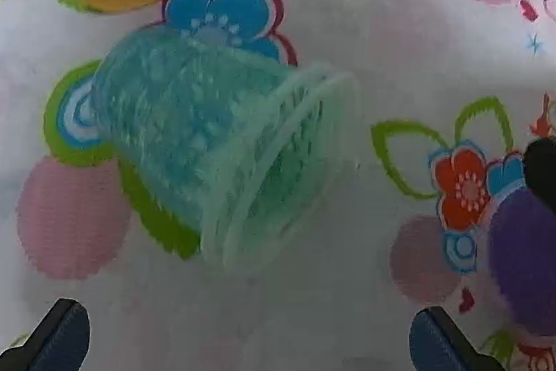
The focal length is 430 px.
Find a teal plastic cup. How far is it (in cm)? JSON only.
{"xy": [236, 138], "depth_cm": 11.3}
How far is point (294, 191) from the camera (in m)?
0.176
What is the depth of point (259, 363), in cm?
15.8
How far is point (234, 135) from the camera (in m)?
0.113
